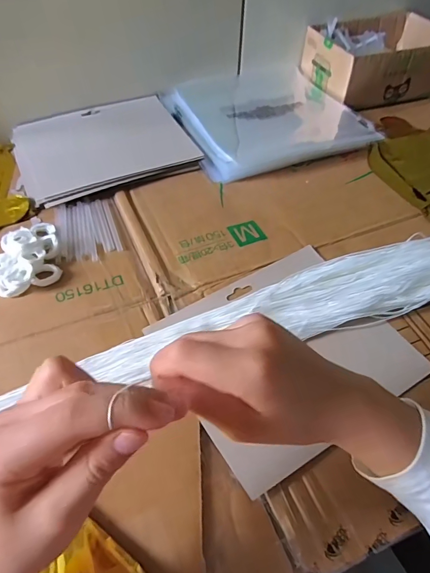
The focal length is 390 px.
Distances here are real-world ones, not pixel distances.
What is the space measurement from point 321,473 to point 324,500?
1.8 centimetres

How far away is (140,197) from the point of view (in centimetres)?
46.1

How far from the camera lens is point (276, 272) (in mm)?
385

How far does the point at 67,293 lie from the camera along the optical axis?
36.5 cm

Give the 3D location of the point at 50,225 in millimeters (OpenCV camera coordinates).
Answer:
(-174, -63, 416)

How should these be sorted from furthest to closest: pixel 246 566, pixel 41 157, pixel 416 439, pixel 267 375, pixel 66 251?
1. pixel 41 157
2. pixel 66 251
3. pixel 246 566
4. pixel 416 439
5. pixel 267 375

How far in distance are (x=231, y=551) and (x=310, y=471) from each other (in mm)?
78

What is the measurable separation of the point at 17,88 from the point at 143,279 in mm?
452

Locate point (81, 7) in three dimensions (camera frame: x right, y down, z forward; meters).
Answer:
(-0.215, -0.443, 0.667)

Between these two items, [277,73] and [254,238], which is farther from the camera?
[277,73]

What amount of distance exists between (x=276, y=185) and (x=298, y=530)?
36.4 centimetres

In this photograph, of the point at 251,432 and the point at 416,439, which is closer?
the point at 251,432

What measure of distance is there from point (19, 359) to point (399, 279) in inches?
13.21

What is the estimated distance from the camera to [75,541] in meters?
0.227

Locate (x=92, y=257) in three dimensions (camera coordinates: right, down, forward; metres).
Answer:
(-0.125, -0.028, 0.397)

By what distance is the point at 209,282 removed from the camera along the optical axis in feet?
1.234

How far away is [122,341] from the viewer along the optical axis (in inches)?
12.92

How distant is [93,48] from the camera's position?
27.30 inches

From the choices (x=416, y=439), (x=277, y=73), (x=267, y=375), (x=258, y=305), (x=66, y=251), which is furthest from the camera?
(x=277, y=73)

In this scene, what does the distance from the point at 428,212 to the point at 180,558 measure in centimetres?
42.2

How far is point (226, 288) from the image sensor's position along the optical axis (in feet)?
1.209

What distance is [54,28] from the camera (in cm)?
67.2

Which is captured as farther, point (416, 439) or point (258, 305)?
point (258, 305)
